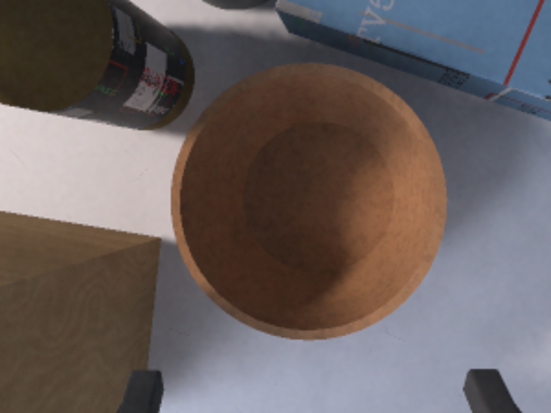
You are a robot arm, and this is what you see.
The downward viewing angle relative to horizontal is 79 degrees.
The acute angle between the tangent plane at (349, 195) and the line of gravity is 90 degrees.
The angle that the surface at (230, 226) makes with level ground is 70 degrees.
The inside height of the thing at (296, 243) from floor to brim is 59 millimeters.
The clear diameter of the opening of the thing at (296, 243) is 101 millimeters.
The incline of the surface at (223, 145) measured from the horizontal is 78 degrees.
